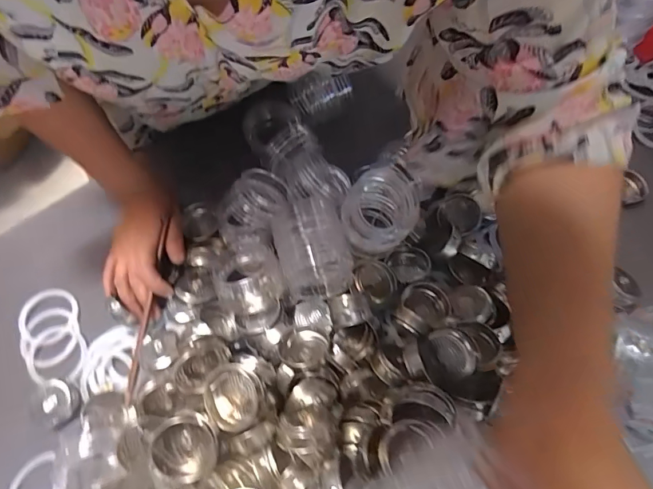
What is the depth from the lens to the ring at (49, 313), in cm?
44.5
